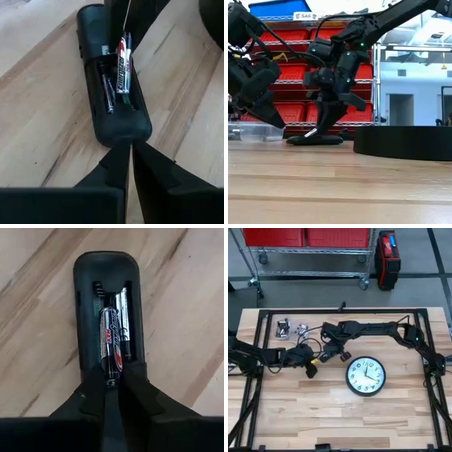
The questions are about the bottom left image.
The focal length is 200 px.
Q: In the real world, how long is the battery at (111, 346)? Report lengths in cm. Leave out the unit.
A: 4.1
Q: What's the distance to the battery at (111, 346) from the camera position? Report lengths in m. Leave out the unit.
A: 0.104
